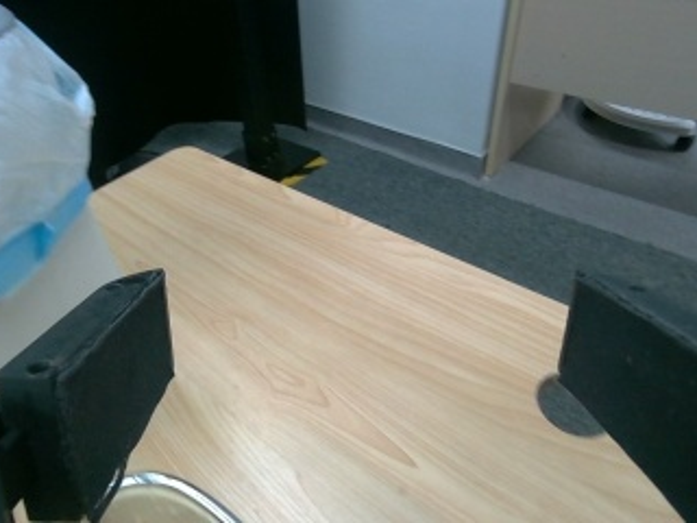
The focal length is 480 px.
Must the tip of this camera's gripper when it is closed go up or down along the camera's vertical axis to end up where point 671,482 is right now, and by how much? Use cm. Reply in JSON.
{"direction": "down", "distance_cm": 2.6}

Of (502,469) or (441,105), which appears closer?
(502,469)

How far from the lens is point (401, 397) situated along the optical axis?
0.338 meters

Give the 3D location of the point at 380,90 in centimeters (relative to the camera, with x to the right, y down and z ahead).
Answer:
(10.9, -60.3, 167.4)

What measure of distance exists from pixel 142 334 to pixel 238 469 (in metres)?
0.258

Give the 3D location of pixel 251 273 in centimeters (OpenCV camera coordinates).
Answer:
(-9.1, 1.1, 44.1)

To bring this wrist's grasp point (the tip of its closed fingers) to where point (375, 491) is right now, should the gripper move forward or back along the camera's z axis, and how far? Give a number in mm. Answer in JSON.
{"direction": "forward", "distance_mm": 178}

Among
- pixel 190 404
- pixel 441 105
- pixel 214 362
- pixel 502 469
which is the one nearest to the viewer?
pixel 502 469

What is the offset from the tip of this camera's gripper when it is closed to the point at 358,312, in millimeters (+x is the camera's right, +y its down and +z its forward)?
(4, 36, 286)

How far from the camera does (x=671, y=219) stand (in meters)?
1.400

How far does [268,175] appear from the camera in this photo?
1694 millimetres

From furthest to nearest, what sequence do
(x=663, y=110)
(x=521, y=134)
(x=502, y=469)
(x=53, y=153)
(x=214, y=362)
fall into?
(x=521, y=134) → (x=663, y=110) → (x=214, y=362) → (x=502, y=469) → (x=53, y=153)

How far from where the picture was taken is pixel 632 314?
7.7cm

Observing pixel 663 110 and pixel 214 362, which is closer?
pixel 214 362

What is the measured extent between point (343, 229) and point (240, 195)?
5.47 inches

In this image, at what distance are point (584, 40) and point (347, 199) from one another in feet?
2.563

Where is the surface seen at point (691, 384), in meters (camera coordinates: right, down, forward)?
(0.047, 0.017, 0.067)

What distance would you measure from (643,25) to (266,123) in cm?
110.7

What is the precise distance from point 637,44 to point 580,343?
4.435ft

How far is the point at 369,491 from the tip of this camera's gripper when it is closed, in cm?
22.3

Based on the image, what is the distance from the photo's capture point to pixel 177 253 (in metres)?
0.469

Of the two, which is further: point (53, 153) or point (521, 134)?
point (521, 134)

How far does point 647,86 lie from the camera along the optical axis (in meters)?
1.189

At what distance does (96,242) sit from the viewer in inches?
12.34

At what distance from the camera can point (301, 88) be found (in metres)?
1.577

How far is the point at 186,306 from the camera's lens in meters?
0.414

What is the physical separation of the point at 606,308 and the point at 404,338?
0.983ft
